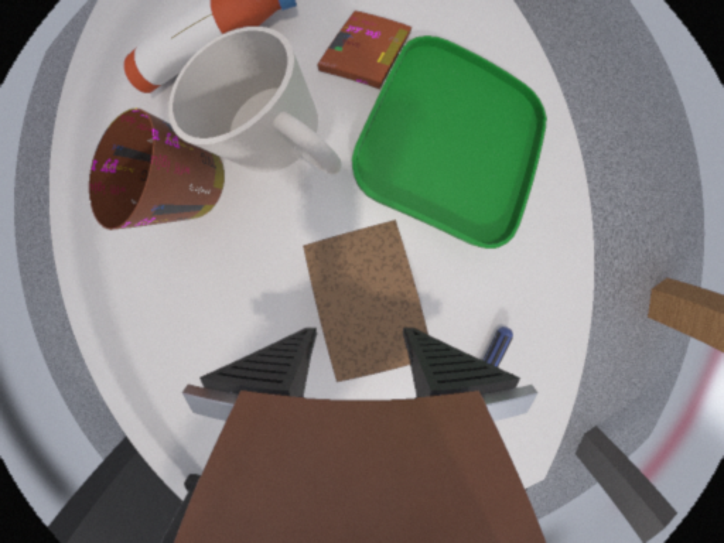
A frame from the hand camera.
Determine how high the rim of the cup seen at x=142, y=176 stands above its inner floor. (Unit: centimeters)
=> About 8 cm.
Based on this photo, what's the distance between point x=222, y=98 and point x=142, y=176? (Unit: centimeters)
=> About 8 cm.
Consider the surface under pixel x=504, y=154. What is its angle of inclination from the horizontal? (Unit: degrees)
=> About 0 deg.
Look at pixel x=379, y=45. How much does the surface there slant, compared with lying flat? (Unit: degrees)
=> About 0 deg.
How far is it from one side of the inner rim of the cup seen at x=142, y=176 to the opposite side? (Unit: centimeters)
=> About 7 cm.
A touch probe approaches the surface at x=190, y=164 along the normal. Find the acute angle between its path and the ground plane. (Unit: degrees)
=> About 3 deg.
